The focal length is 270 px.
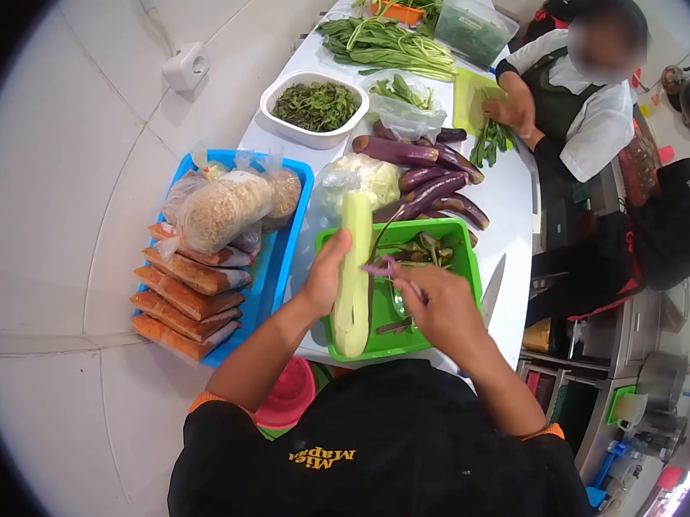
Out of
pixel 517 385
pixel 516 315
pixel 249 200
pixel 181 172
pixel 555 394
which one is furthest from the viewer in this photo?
pixel 555 394

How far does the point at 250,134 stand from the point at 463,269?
625 millimetres

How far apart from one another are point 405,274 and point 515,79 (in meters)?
0.622

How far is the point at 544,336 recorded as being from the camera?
112.5cm

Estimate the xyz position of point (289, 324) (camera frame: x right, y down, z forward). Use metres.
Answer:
(-0.078, 0.091, 0.357)

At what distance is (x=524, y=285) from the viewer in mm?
563

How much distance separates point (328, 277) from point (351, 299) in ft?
0.148

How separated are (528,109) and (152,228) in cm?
82.9

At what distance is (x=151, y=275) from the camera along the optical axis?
382mm

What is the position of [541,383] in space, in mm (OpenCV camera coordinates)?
(1104, 728, 1083)

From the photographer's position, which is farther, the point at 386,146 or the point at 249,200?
the point at 386,146

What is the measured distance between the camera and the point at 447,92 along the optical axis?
68.5 cm

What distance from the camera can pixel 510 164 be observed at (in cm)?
63.6

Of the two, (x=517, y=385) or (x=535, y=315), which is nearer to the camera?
(x=517, y=385)

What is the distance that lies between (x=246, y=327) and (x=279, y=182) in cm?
31.2

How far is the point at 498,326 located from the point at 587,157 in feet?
1.657

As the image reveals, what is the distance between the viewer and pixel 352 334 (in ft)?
1.159

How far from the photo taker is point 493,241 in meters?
0.597

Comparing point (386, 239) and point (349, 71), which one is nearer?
point (386, 239)

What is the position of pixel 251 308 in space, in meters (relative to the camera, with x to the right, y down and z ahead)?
(-0.205, 0.106, 0.546)

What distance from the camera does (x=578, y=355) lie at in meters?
0.941

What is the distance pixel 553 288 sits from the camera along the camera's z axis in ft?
3.487

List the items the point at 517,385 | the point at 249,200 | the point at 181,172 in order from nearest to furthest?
the point at 517,385 → the point at 249,200 → the point at 181,172
